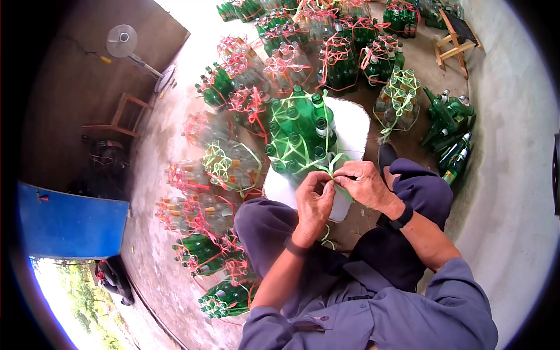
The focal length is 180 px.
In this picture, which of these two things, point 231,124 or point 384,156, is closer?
point 384,156

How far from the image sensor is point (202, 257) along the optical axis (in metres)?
0.790

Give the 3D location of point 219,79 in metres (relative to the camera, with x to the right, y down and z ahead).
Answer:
(-0.466, -0.615, 0.976)

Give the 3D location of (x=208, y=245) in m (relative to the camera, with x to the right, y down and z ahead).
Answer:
(-0.469, 0.393, 0.881)

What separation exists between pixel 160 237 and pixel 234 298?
3.075 feet

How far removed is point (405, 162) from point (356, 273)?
356 millimetres

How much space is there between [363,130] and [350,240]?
51.0 centimetres

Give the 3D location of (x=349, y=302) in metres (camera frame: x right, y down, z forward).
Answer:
(0.126, 0.278, 0.306)

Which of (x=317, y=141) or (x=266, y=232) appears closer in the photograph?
(x=266, y=232)

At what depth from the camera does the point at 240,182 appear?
2.734 feet

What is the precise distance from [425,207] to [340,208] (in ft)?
1.041

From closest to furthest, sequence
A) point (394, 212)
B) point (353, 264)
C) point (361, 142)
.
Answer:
point (394, 212)
point (353, 264)
point (361, 142)

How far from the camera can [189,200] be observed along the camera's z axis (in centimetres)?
77.6

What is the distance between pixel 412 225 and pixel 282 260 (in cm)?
27.0

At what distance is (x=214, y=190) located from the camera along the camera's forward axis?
1.025 metres

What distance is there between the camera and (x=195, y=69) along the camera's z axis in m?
1.396

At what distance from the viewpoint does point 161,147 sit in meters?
1.342

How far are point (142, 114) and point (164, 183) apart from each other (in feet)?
3.659

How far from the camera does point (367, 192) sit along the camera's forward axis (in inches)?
12.18

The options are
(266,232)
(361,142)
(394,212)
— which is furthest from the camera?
(361,142)

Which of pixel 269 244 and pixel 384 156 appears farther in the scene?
pixel 384 156

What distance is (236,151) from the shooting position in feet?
2.755

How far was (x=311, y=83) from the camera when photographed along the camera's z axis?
0.947 metres
